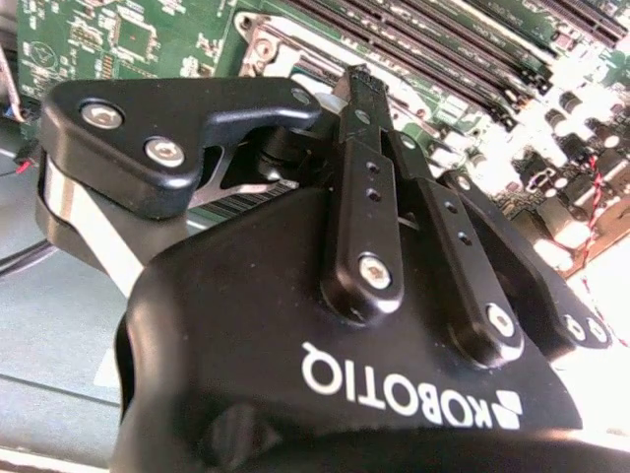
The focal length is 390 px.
Query: What's the spatial distance between the surface at (x=151, y=364) and the surface at (x=422, y=354)?
Result: 1.6in
Query: Tell me the distance between the surface at (x=372, y=64) and the surface at (x=489, y=43).
Result: 2.0in
Query: I want to know how far the surface at (x=550, y=29) is from the camera.
Result: 6.7in
Query: What is the Euclidean distance between the surface at (x=393, y=148) and the surface at (x=550, y=29)?
Result: 4.6in
Query: Next: the surface at (x=422, y=354) or the surface at (x=372, y=64), which is closer to the camera?
Result: The surface at (x=422, y=354)
Query: How far does the surface at (x=527, y=128) lie from the point of view of this shot?
Result: 7.9in
Query: Depth of the surface at (x=151, y=364) from the viewer?
Result: 2.0in
Query: Does the camera see the surface at (x=393, y=148) at a greater distance than the surface at (x=489, y=43)? (Y/N)
Result: N
